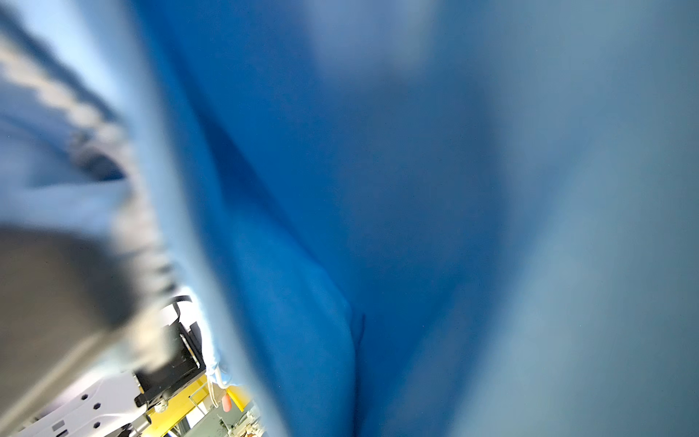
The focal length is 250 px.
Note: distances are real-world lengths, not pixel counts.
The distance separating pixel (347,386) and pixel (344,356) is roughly 0.8 centimeters.
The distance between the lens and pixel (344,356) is 7.8 centimeters.
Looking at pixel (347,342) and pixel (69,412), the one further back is pixel (69,412).
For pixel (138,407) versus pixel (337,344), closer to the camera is pixel (337,344).
